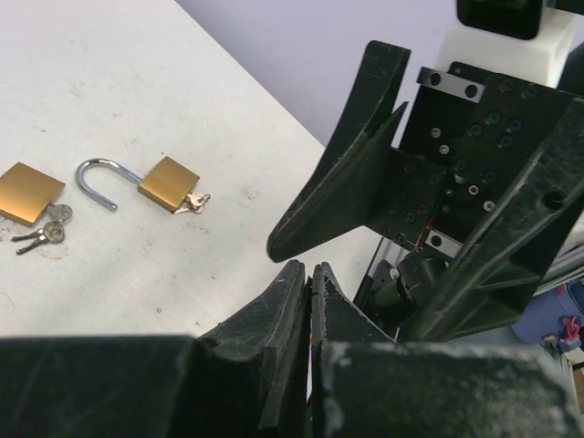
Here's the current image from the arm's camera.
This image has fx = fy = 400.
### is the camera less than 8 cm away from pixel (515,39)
Nope

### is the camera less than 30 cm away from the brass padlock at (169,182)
Nope

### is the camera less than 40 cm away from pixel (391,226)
Yep

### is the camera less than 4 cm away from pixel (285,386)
Nope

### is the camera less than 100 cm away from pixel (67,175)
Yep

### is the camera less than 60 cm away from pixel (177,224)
Yep

